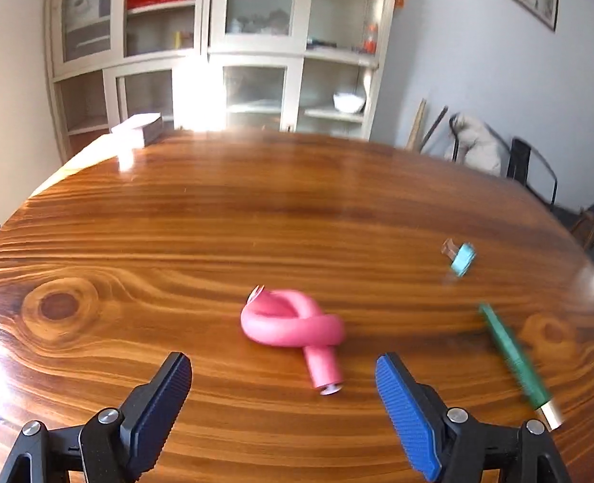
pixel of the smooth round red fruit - can't see any smooth round red fruit
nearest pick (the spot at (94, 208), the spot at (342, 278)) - the spot at (342, 278)
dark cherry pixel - not in view
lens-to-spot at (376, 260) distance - 10 in
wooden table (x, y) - (183, 227)
